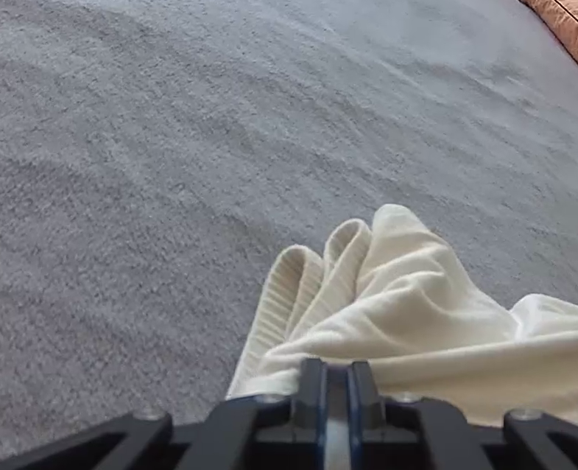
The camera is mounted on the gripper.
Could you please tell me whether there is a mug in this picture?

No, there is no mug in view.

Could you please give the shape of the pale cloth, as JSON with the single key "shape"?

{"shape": "irregular, crumpled into folds"}

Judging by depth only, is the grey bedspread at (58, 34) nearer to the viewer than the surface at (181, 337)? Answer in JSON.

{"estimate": false}

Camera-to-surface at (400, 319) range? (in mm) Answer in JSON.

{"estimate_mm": 169}

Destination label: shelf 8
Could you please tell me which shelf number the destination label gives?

Shelf 8

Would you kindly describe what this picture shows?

A crumpled cream-coloured piece of fabric lies on a soft grey surface, with dark gripper fingers at the bottom edge and a bit of something orange-brown in the top right corner.

